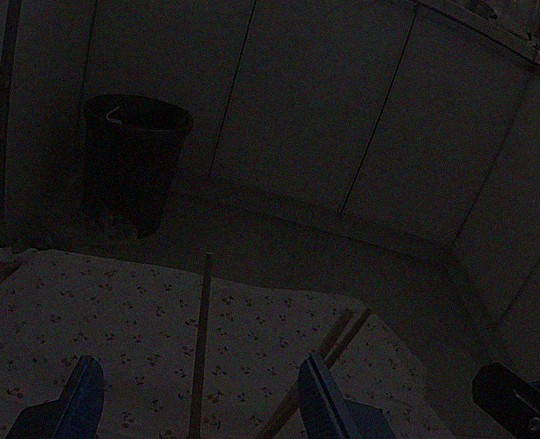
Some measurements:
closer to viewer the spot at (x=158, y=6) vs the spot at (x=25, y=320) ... the spot at (x=25, y=320)
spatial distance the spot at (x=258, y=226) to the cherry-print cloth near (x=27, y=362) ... 95 centimetres
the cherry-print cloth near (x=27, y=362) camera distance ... 39 centimetres
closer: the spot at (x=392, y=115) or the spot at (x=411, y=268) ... the spot at (x=392, y=115)
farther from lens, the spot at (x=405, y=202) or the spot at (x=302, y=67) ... the spot at (x=405, y=202)
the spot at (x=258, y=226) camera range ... 131 centimetres
